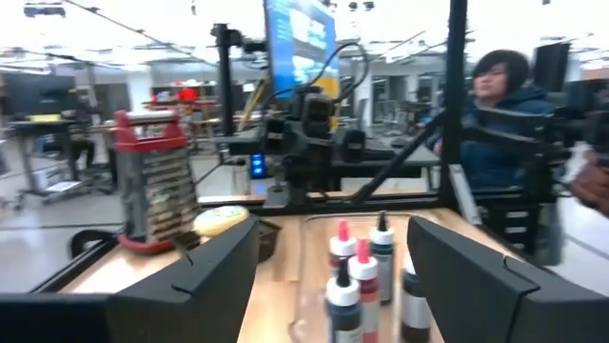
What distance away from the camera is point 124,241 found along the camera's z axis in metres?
0.562

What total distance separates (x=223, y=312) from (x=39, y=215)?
4.456m

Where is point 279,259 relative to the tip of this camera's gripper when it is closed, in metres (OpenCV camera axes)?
(-0.058, 0.127, 0.420)

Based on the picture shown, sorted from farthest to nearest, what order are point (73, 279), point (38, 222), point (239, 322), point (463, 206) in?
point (38, 222)
point (463, 206)
point (73, 279)
point (239, 322)

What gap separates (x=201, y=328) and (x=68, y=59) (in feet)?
18.574

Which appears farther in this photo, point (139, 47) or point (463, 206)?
point (139, 47)

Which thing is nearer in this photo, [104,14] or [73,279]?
[73,279]

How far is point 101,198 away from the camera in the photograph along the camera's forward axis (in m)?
3.892

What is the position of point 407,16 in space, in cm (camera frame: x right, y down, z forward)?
(146.0, -228.8, 444.3)

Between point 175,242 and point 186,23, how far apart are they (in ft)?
16.353

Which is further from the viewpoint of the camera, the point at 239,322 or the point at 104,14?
the point at 104,14

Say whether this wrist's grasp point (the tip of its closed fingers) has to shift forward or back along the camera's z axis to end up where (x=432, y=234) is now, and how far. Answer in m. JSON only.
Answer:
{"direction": "back", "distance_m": 0.020}

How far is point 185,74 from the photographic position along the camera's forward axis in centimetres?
479.6

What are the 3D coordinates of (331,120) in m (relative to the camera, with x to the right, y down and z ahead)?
(0.047, -0.103, 0.592)

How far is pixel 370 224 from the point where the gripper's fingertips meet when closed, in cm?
57.5

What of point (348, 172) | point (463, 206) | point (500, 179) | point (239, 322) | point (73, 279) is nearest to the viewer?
point (239, 322)

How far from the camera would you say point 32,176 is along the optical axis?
373.8 cm

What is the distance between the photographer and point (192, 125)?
495.2 centimetres

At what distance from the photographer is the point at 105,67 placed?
4506 mm

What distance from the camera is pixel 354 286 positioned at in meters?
0.277

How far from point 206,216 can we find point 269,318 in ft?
0.609

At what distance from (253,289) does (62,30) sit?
18.040ft

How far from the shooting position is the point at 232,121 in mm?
1150

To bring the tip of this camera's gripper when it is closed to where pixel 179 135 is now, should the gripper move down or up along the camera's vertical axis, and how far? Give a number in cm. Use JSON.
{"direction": "up", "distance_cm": 9.4}

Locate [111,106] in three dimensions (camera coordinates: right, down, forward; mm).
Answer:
(-2973, -1034, 4643)

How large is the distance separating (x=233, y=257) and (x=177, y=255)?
21.05 inches

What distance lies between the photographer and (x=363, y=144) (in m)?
0.582
